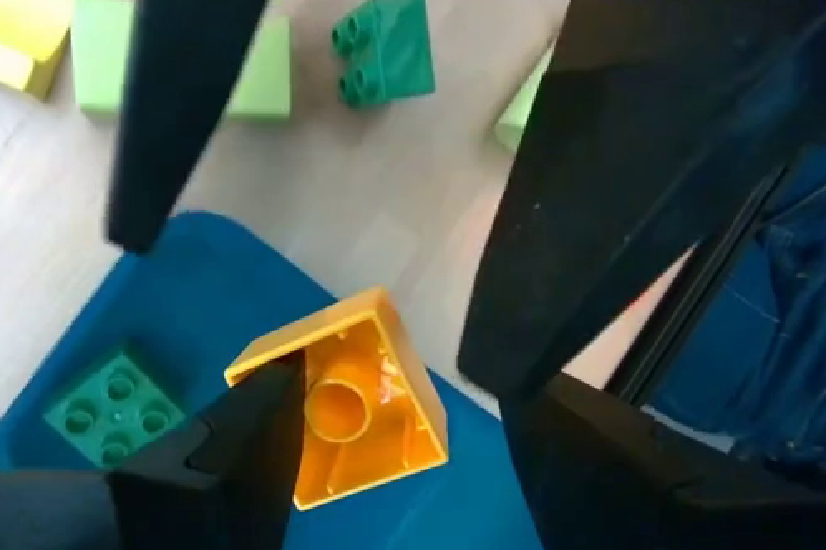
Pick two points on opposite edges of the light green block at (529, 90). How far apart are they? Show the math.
Real span ≈ 4.4 cm
Opposite edges: (502, 144), (551, 48)
Span in the image = √((551 - 502)² + (144 - 48)²) = 108 px
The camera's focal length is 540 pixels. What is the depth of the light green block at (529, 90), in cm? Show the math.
Depth = focal length · real span / span in the image = 540 · 4.4 / 108 = 22.0 cm
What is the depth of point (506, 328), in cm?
7.3
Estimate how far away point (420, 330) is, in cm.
23.5
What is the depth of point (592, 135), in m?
0.077
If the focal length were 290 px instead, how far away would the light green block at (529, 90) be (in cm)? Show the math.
Depth = focal length · real span / span in the image = 290 · 4.4 / 108 = 11.8 cm
